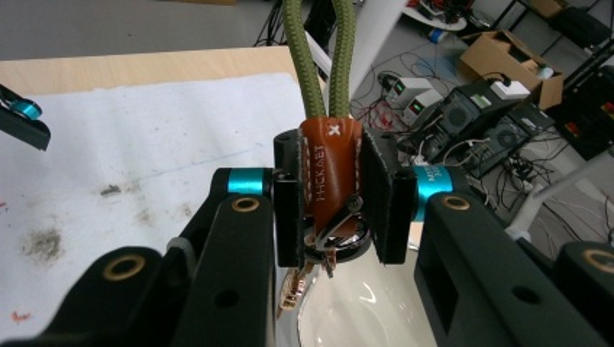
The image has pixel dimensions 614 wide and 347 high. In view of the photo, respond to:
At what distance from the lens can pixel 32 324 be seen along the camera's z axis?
225 mm

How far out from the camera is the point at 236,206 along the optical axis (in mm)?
74

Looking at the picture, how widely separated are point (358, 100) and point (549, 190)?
1039mm

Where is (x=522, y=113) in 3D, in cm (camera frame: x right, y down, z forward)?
(102.6, -28.4, 148.8)

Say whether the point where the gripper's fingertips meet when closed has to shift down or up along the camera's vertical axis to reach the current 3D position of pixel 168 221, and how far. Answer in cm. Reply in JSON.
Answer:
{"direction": "down", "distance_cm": 4.0}

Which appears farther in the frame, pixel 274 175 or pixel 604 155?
pixel 604 155

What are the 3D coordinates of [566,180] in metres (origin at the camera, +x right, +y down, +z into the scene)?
(1.179, 0.032, 1.414)

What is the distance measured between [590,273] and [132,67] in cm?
49.3

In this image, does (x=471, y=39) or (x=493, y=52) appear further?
(x=471, y=39)

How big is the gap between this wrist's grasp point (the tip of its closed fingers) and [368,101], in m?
1.750

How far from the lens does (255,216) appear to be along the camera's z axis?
0.227 ft

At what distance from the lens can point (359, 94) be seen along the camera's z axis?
1.799 meters

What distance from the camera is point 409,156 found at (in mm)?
1516

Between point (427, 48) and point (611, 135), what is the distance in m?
1.357

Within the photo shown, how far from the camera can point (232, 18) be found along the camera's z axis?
70.31 inches

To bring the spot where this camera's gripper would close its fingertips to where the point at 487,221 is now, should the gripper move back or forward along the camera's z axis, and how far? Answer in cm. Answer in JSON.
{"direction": "back", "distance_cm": 4.5}

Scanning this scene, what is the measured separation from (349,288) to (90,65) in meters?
0.417

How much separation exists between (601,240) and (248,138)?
216.1cm

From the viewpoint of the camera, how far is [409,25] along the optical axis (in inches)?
105.78

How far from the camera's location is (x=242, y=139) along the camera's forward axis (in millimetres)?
394

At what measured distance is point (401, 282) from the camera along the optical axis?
0.305 metres

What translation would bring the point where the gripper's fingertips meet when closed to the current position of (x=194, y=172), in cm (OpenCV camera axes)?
(-13.1, -0.7, 23.1)

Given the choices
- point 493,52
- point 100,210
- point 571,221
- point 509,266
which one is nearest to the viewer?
point 509,266

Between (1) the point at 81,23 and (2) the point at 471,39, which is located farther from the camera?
(2) the point at 471,39

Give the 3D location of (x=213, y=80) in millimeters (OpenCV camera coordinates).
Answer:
(-131, -131, 443)

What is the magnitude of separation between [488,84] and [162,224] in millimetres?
1651

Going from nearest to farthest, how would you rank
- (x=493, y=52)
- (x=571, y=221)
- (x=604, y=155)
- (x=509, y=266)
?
(x=509, y=266)
(x=604, y=155)
(x=571, y=221)
(x=493, y=52)
